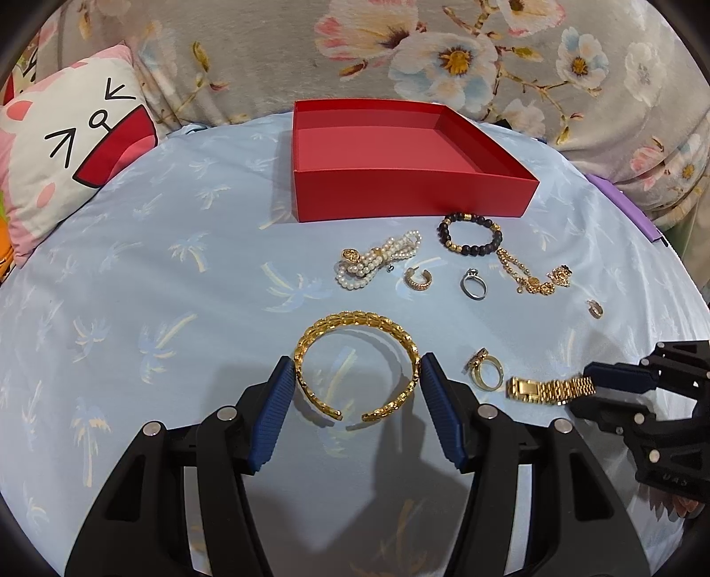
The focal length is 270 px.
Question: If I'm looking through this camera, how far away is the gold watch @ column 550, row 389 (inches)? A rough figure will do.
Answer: 5 inches

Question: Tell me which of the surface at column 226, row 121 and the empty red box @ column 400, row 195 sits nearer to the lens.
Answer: The empty red box @ column 400, row 195

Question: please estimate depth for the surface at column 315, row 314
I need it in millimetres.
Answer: 158 millimetres

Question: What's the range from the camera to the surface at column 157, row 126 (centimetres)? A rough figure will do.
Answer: 35 centimetres

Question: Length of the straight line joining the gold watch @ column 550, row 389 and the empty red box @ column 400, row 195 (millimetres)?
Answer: 182 millimetres

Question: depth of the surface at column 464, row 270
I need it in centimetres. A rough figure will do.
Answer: 19 centimetres

